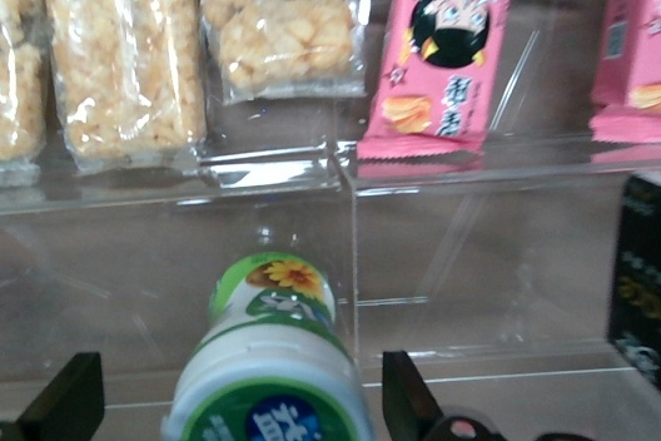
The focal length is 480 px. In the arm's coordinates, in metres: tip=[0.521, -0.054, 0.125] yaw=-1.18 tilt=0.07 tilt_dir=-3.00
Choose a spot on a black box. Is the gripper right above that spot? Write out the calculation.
Black box: at (647, 266)
Spot straight below the gripper: (246, 357)
Error right in the picture ≈ 0.141 m
Error up in the picture ≈ 0.020 m
Picture right, in the arm's axes = (cos(yaw), sin(yaw)) = (cos(-1.18), sin(-1.18)) = (0.381, -0.925)
Picture up, in the arm's axes = (-sin(yaw), cos(yaw)) = (0.925, 0.381)
Move = error right × picture right + error up × picture up = 0.141 × (0.381, -0.925) + 0.020 × (0.925, 0.381) = (0.072, -0.123) m
Target = tip + move = (0.521, -0.054) + (0.072, -0.123) = (0.593, -0.177) m
Length of the move = √(0.072² + (-0.123)²) = 0.143 m
Lined up (within 0.02 m)? 0.143 ≥ 0.02, so no
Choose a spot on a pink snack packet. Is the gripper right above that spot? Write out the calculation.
Pink snack packet: at (442, 16)
Spot straight below the gripper: (246, 357)
Error right in the picture ≈ 0.079 m
Error up in the picture ≈ 0.112 m
Picture right, in the arm's axes = (cos(yaw), sin(yaw)) = (cos(-1.18), sin(-1.18)) = (0.381, -0.925)
Picture up, in the arm's axes = (-sin(yaw), cos(yaw)) = (0.925, 0.381)
Move = error right × picture right + error up × picture up = 0.079 × (0.381, -0.925) + 0.112 × (0.925, 0.381) = (0.134, -0.030) m
Target = tip + move = (0.521, -0.054) + (0.134, -0.030) = (0.655, -0.084) m
Length of the move = √(0.134² + (-0.030)²) = 0.137 m
Lined up (within 0.02 m)? 0.137 ≥ 0.02, so no
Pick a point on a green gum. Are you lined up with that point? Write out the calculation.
Green gum: at (268, 391)
Spot straight below the gripper: (246, 357)
Error right in the picture ≈ 0.009 m
Error up in the picture ≈ 0.011 m (measured in the arm's xy plane; from this camera angle, the point appears below the landing spot)
Picture right, in the arm's axes = (cos(yaw), sin(yaw)) = (cos(-1.18), sin(-1.18)) = (0.381, -0.925)
Picture up, in the arm's axes = (-sin(yaw), cos(yaw)) = (0.925, 0.381)
Move = error right × picture right + error up × picture up = 0.009 × (0.381, -0.925) + 0.011 × (0.925, 0.381) = (0.014, -0.004) m
Target = tip + move = (0.521, -0.054) + (0.014, -0.004) = (0.535, -0.058) m
Length of the move = √(0.014² + (-0.004)²) = 0.015 m
Lined up (within 0.02 m)? 0.015 < 0.02, so yes
